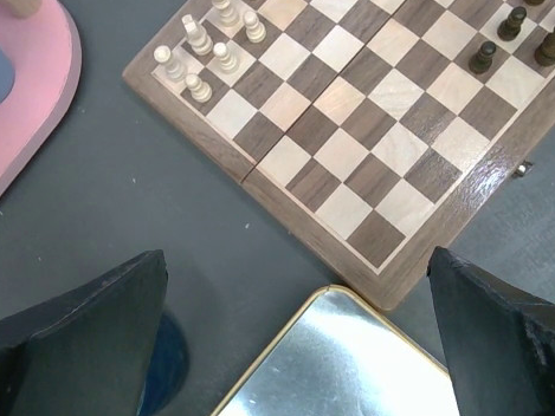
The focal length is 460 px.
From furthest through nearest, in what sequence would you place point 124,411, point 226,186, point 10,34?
point 10,34, point 226,186, point 124,411

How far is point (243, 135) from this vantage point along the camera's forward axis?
1.167ft

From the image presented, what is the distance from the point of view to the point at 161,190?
0.388 m

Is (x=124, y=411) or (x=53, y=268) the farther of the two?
(x=53, y=268)

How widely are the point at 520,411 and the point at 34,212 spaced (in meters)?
0.410

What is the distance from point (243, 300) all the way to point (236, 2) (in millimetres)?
240

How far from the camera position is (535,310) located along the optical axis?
9.2 cm

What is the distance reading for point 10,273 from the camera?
40.0 centimetres

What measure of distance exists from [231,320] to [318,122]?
16.7 centimetres

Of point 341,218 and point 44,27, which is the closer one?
point 341,218

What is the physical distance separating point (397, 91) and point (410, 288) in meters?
0.145

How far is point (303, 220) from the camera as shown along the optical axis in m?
0.337

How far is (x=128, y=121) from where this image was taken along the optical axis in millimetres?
403

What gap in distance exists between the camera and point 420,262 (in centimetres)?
31.9

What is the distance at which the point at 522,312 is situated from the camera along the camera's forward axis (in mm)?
90

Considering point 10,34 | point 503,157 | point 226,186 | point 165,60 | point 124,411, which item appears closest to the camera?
point 124,411

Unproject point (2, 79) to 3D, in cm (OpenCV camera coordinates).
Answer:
(-22.6, -10.6, 38.3)

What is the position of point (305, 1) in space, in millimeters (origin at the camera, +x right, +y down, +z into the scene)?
(23, -165, 365)

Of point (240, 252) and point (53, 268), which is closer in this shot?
point (240, 252)

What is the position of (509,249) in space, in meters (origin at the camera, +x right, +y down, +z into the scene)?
(0.170, 0.031, 0.333)

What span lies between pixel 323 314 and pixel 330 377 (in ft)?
0.148

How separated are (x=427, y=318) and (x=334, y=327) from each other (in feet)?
0.226

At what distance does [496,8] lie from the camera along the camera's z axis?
13.27 inches
